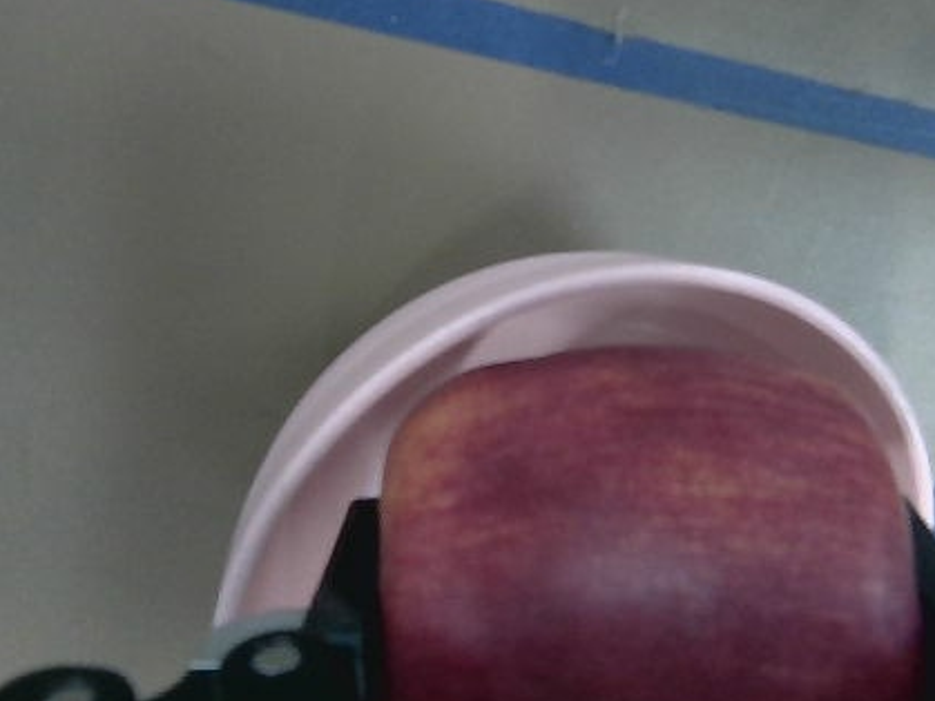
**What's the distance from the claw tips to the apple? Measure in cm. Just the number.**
4.1

